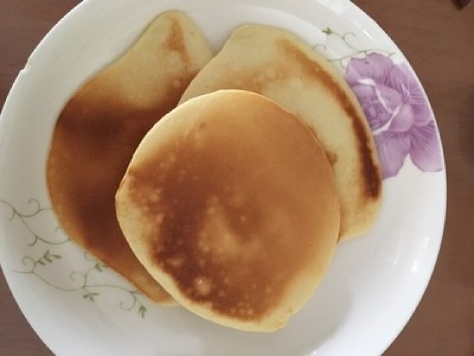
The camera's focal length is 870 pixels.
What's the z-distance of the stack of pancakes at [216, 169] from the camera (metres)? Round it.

I'd estimate 0.41 meters.

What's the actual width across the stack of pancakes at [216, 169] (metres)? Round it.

About 0.16 meters, judging by the image.

